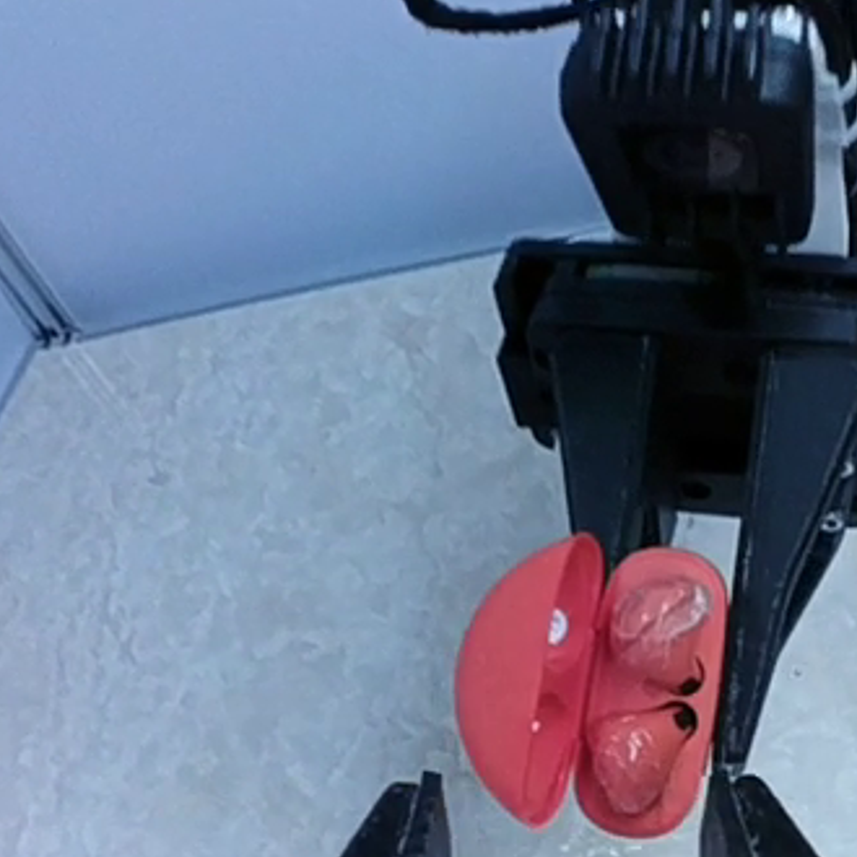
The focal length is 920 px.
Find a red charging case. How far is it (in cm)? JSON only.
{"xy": [538, 673], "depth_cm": 13.1}
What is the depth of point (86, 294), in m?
0.828
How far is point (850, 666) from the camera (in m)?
0.389
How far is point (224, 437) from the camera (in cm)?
61.8
